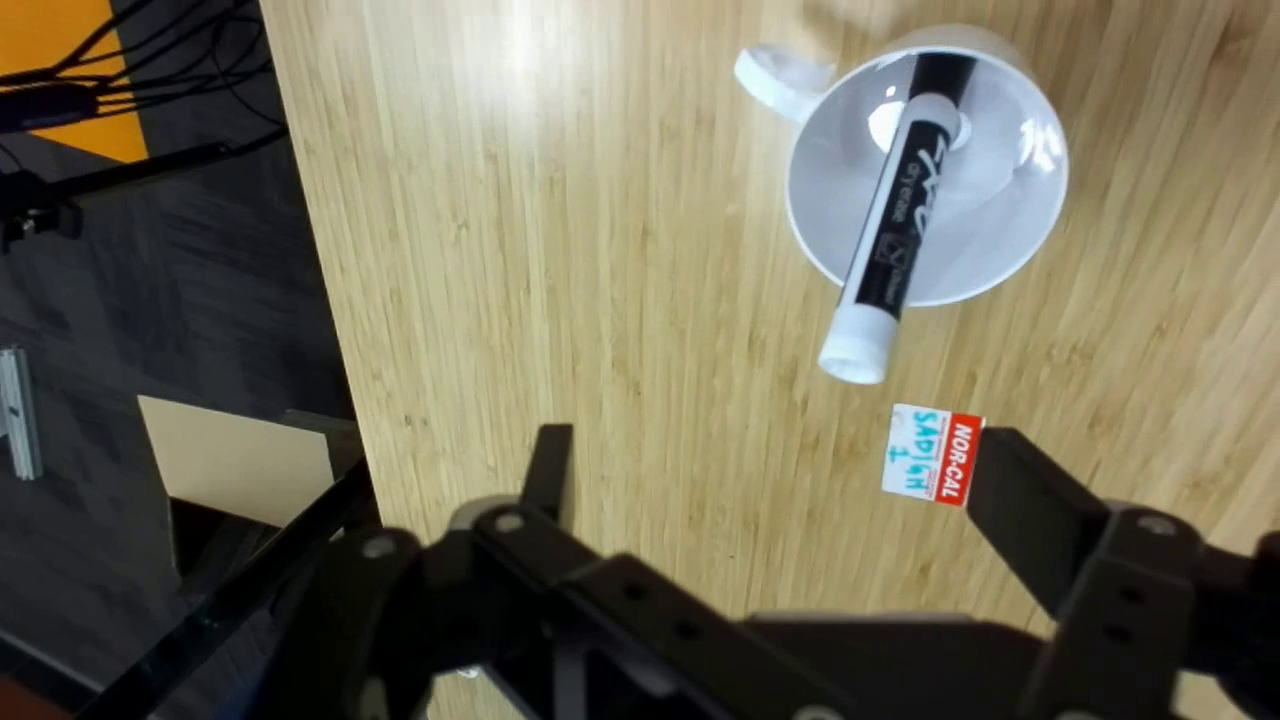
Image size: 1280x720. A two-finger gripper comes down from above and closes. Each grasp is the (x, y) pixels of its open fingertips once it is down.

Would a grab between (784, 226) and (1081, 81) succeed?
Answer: Yes

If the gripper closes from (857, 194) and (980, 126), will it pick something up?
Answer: No

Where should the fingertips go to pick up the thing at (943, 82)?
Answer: [[775, 207], [1087, 76]]

